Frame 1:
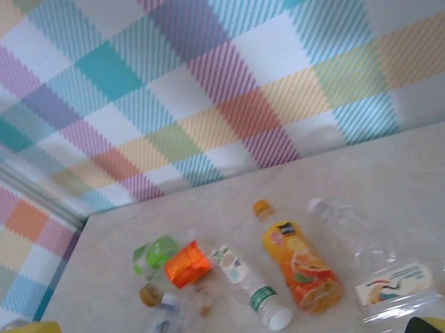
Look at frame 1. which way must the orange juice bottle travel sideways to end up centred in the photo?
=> left
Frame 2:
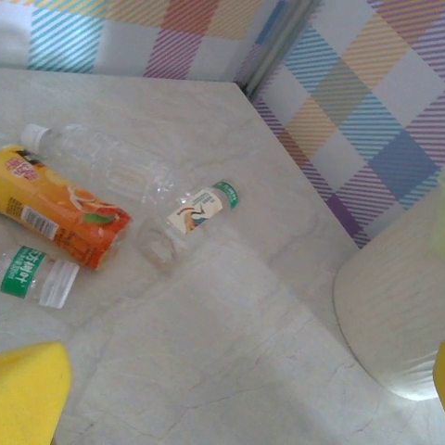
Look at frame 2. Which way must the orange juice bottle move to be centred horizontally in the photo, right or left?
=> right
